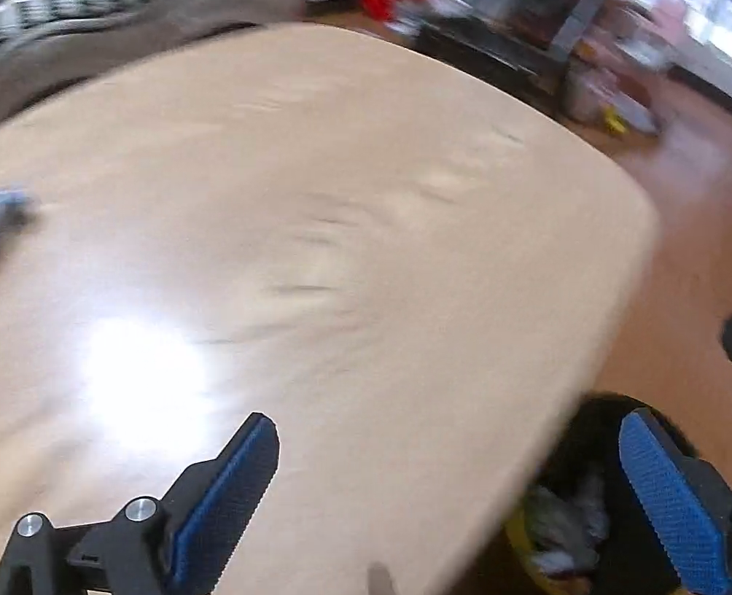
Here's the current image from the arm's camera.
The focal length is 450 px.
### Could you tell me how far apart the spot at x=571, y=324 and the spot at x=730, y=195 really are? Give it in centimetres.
173.0 centimetres

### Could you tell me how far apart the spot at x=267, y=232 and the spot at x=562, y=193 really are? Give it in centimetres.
21.9 centimetres

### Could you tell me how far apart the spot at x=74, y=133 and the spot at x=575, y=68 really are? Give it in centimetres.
152.0 centimetres

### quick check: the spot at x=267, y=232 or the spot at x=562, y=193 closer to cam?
the spot at x=267, y=232

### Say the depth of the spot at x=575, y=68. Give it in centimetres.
128.4 centimetres

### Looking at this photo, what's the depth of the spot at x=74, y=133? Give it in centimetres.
31.6 centimetres

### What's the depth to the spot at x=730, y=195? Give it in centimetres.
129.6 centimetres

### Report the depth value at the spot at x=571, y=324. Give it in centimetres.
23.1 centimetres

